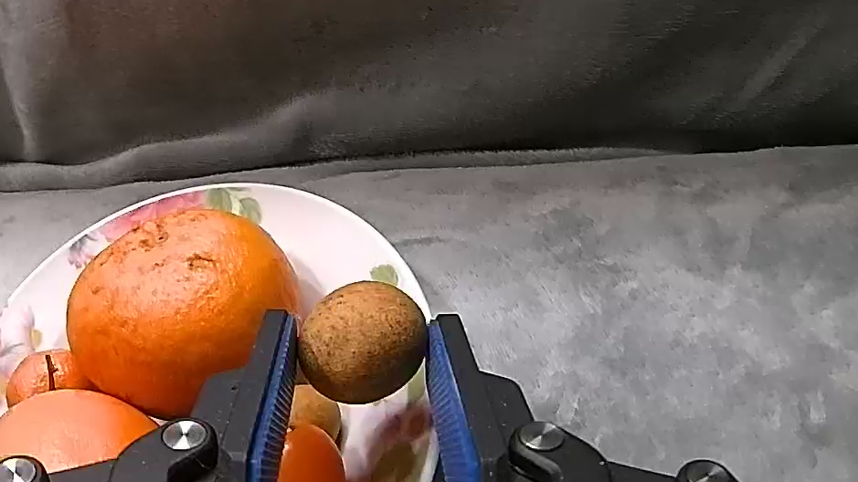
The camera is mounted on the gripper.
[request] Which is more close to camera, the cushion seen at (789, 317) or the small brown round fruit seen at (363, 341)?
[reply] the small brown round fruit
[request] how wide the small brown round fruit seen at (363, 341) is (centimeters)?
[reply] 2.6 cm
[request] If you stretched a string from the cushion seen at (789, 317) straight to the small brown round fruit seen at (363, 341), how long would it be (centimeters)?
[reply] 15.0 cm
